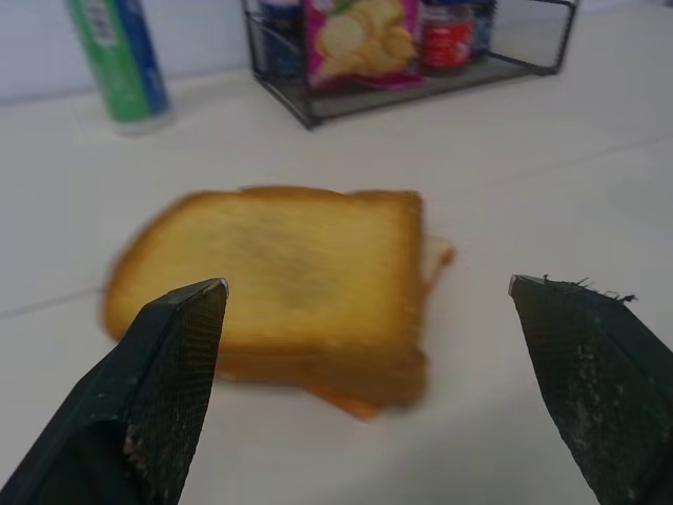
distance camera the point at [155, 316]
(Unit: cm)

7.3 cm

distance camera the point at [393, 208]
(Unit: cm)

20.5 cm

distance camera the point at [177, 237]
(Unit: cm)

20.0 cm

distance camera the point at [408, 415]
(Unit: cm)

15.7 cm

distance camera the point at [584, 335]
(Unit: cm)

7.3 cm

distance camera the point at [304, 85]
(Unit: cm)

37.8 cm

